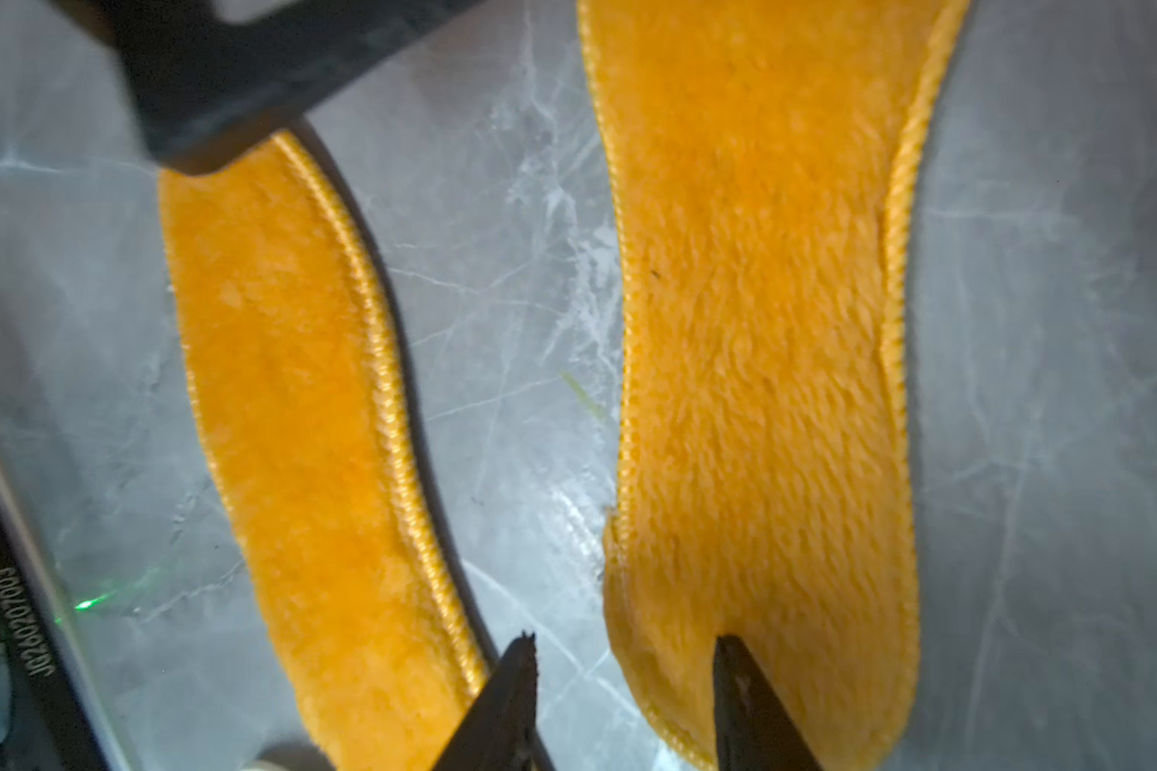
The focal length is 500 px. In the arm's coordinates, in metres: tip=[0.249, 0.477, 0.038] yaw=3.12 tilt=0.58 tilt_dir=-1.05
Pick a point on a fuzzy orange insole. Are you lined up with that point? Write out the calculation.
Fuzzy orange insole: pixel (768, 52)
Spot straight below the gripper: (649, 634)
Gap right in the image ≈ 0.025 m
Gap up in the image ≈ 0.111 m
Image right, in the arm's axes = (cos(yaw), sin(yaw)) = (cos(3.12), sin(3.12)) = (-1.000, 0.022)
Image up, in the arm's axes = (-sin(yaw), cos(yaw)) = (-0.022, -1.000)
Move = gap right × image right + gap up × image up = 0.025 × (-1.000, 0.022) + 0.111 × (-0.022, -1.000) = (-0.027, -0.110) m
Target = tip + move = (0.249, 0.477) + (-0.027, -0.110) = (0.222, 0.367) m
Distance to move = √((-0.027)² + (-0.110)²) = 0.113 m
Lined up (within 0.02 m)? 0.113 ≥ 0.02, so no
